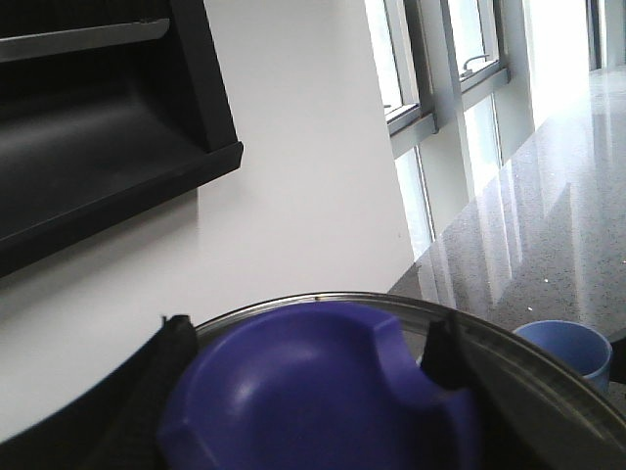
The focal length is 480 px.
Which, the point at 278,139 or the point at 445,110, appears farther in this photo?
the point at 445,110

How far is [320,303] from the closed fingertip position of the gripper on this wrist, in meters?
0.012

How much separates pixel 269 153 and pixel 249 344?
17.59 inches

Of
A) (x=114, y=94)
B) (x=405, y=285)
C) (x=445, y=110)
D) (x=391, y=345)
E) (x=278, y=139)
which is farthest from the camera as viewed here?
(x=445, y=110)

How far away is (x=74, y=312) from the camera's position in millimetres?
380

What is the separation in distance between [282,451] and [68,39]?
305mm

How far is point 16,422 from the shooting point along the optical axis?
1.147 feet

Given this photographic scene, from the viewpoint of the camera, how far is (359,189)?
68.9 cm

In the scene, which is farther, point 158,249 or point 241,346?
point 158,249

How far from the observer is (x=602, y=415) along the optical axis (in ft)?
0.454

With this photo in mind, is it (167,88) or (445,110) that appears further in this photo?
(445,110)

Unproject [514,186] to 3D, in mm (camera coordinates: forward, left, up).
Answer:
(1034, -427, 61)

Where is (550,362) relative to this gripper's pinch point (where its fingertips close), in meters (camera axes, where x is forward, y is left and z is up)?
(0.037, -0.075, -0.013)

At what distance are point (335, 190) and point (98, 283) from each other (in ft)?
1.103

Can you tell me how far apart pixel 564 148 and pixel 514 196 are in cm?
30.4

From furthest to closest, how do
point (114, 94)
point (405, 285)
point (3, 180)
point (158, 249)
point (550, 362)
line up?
point (405, 285), point (158, 249), point (114, 94), point (3, 180), point (550, 362)

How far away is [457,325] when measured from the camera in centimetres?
10.8

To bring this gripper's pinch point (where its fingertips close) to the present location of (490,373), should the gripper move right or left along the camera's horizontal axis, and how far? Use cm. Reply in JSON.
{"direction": "right", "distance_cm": 3.2}

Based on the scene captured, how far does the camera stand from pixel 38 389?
36.0cm

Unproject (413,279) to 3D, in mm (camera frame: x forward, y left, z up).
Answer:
(779, -161, -104)

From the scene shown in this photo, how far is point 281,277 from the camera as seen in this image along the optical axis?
0.565 meters

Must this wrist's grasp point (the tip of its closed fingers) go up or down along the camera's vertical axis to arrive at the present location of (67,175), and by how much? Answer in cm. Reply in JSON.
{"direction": "up", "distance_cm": 6.0}

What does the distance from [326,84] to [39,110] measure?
14.23 inches

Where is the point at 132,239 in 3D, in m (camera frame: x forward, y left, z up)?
(0.416, 0.156, -0.021)

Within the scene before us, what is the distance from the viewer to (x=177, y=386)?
3.71 inches

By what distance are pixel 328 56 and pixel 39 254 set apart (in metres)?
0.432

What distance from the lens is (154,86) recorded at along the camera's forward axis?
39.1 centimetres
